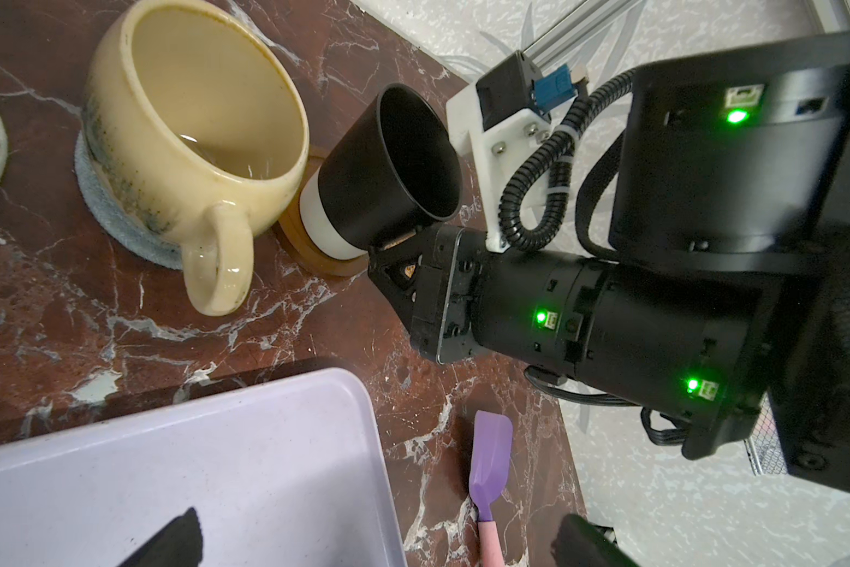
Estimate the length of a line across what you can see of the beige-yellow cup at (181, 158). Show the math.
True size ≈ 10.4 cm
Endpoints: (120, 204), (290, 79)
Size in the image = √((290 - 120)² + (204 - 79)²) = 211 px
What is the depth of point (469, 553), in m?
0.355
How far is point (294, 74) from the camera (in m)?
0.336
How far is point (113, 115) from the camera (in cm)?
14.9
